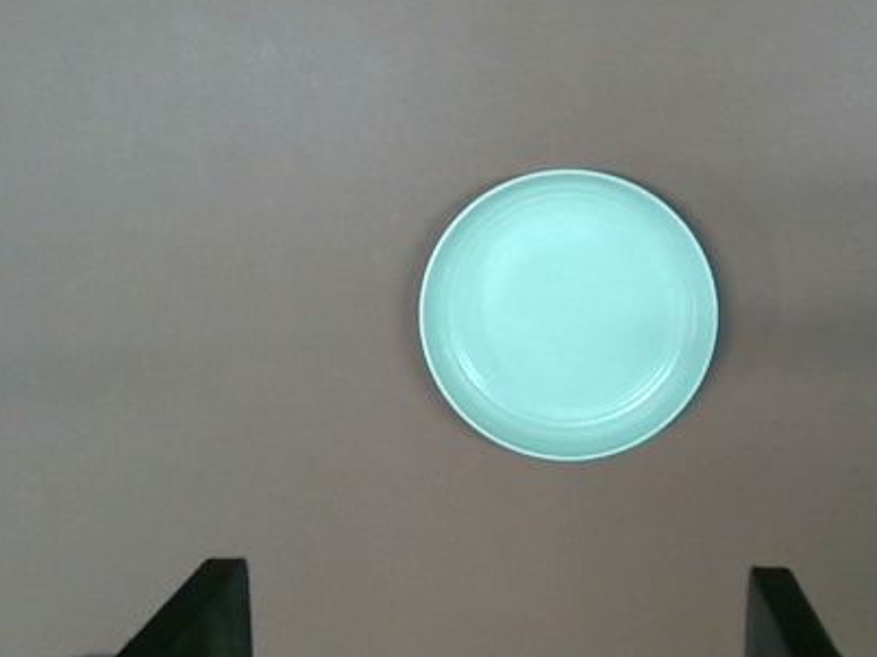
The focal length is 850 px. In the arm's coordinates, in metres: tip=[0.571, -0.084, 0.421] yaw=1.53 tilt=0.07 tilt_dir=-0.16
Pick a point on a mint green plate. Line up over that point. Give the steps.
Mint green plate: at (569, 292)
Spot straight below the gripper: (543, 284)
Error right in the image ≈ 0.017 m
Error up in the image ≈ -0.006 m
Image right, in the arm's axes = (cos(yaw), sin(yaw)) = (cos(1.53), sin(1.53)) = (0.041, 0.999)
Image up, in the arm's axes = (-sin(yaw), cos(yaw)) = (-0.999, 0.041)
Move = error right × image right + error up × image up = 0.017 × (0.041, 0.999) + (-0.006) × (-0.999, 0.041) = (0.007, 0.017) m
Target = tip + move = (0.571, -0.084) + (0.007, 0.017) = (0.578, -0.067) m
Length of the move = √(0.007² + 0.017²) = 0.018 m
Lined up already (within 0.02 m)? 0.018 < 0.02, so yes
